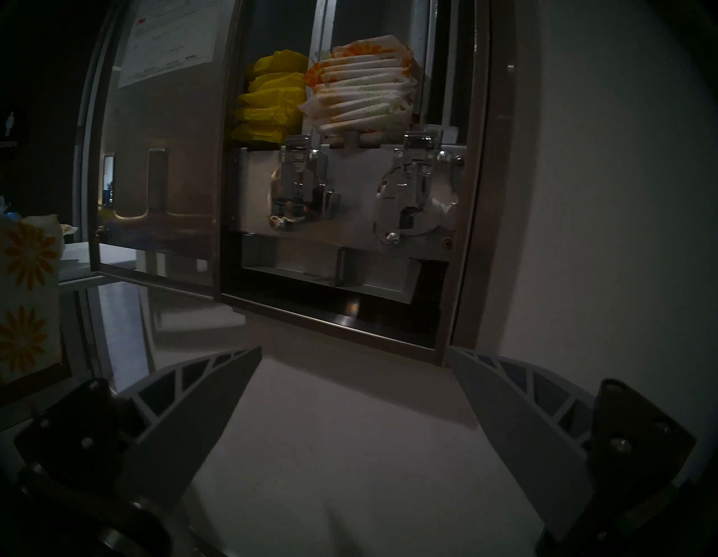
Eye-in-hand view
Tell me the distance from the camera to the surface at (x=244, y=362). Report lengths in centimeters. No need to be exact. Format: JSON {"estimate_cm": 9}
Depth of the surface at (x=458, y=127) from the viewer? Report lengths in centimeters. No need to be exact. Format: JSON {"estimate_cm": 23}
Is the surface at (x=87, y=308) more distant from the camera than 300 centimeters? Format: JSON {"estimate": false}
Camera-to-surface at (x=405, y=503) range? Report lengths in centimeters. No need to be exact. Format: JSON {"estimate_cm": 34}
